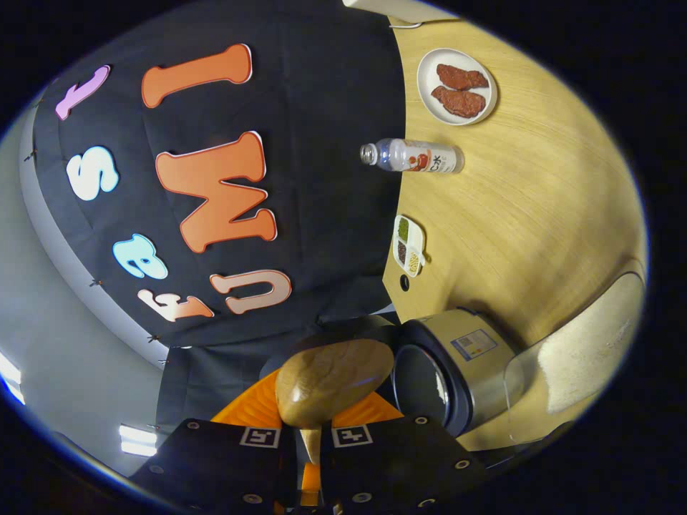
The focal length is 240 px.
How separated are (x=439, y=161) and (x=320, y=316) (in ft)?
2.707

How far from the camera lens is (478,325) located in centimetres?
28.4

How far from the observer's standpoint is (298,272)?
2.674ft

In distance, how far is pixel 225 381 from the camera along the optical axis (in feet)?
3.128

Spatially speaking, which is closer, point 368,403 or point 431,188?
point 368,403

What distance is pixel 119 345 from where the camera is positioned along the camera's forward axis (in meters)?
0.946

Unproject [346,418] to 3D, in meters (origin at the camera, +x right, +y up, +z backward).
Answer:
(0.005, -0.078, -0.076)

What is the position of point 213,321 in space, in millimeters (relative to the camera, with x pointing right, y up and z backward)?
(-558, -322, -848)

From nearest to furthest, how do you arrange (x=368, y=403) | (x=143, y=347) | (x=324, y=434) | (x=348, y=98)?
(x=324, y=434)
(x=368, y=403)
(x=348, y=98)
(x=143, y=347)

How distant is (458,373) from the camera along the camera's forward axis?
0.217 metres

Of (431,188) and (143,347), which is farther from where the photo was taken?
(143,347)

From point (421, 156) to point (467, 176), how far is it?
0.375 feet

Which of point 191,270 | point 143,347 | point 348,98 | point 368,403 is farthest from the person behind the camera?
point 143,347

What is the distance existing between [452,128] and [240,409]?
1.703 feet

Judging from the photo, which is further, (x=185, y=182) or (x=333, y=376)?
(x=185, y=182)

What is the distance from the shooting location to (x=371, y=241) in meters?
0.810

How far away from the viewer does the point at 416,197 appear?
1.903 ft

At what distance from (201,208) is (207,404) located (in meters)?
1.261

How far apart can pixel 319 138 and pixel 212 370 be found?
4.233ft

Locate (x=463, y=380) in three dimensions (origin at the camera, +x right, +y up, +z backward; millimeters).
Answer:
(151, -160, -206)

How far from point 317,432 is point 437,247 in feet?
1.759

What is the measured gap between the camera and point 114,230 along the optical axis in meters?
0.470

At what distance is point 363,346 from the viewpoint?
0.101 metres
